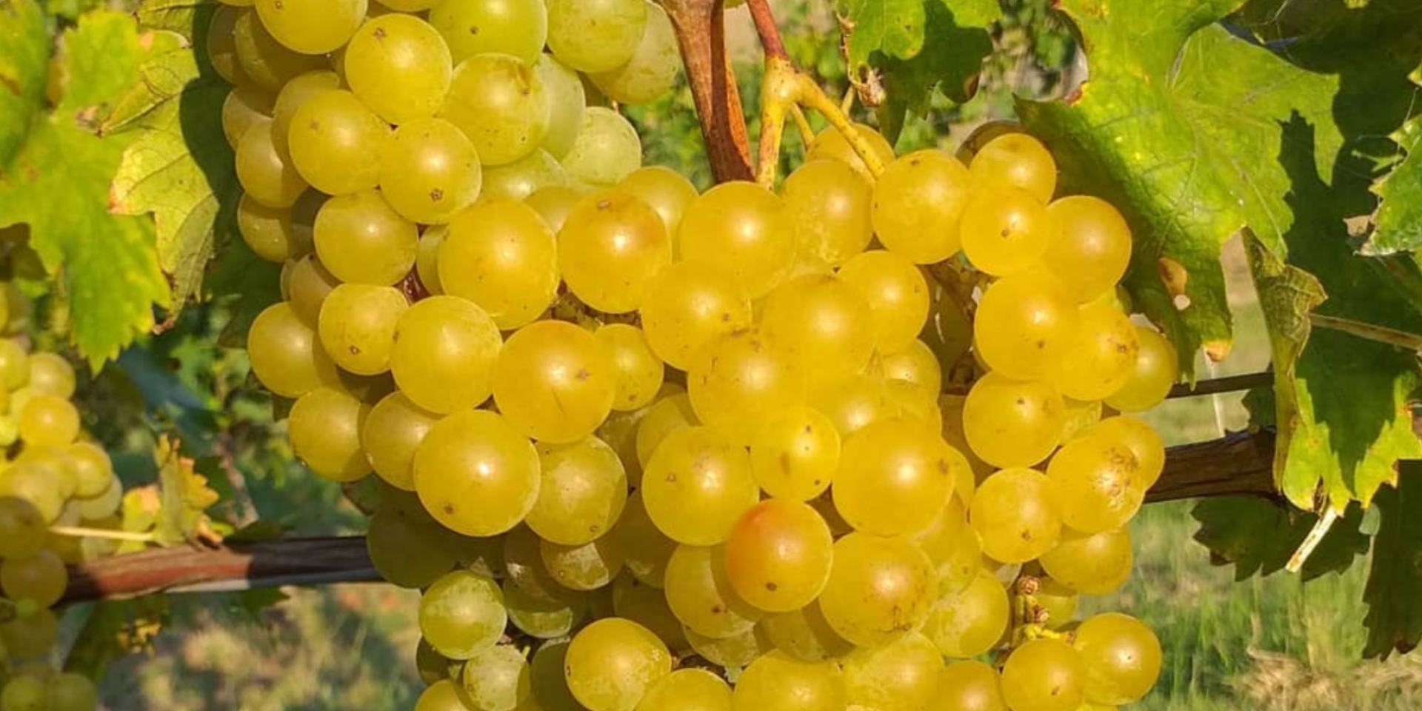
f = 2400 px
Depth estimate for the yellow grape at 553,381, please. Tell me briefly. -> It's roughly 11.6 inches from the lens.
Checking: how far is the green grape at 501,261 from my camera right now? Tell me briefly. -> It's roughly 11.8 inches from the lens.
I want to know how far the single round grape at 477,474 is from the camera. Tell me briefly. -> 11.7 inches, roughly.
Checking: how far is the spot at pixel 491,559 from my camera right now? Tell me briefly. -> Approximately 13.3 inches.
